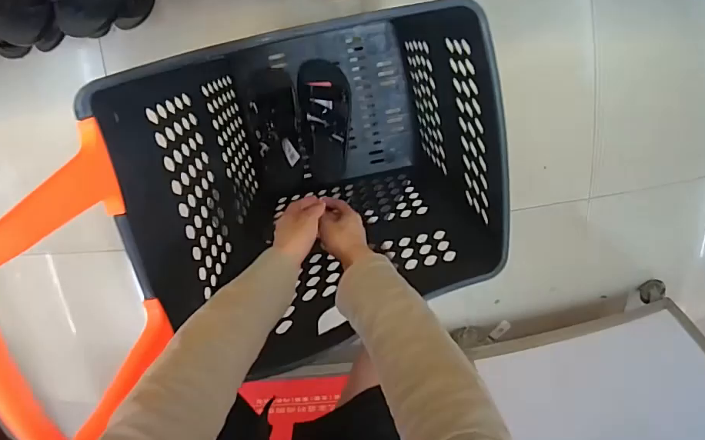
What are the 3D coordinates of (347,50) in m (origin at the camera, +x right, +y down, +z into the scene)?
(-0.002, -0.340, 0.925)

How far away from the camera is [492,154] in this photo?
1.998ft

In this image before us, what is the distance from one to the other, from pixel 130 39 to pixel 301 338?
30.61 inches

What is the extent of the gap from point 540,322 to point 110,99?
1.26 metres

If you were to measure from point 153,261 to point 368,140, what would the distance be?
608 mm

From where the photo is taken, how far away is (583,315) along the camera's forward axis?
52.03 inches

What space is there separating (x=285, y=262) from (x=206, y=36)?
2.192 ft

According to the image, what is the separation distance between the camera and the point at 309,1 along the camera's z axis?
96.8 centimetres

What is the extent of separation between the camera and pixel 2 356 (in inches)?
10.42

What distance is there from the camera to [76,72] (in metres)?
0.96

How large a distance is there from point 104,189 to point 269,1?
69.7cm

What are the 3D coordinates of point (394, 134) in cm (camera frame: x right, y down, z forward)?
(9.1, -17.8, 99.3)

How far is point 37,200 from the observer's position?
32.6 centimetres

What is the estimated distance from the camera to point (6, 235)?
11.26 inches

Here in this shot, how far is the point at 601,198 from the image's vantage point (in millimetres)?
1190

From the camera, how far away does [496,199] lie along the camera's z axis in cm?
63.4

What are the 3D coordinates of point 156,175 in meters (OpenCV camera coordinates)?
(-0.222, -0.048, 0.506)
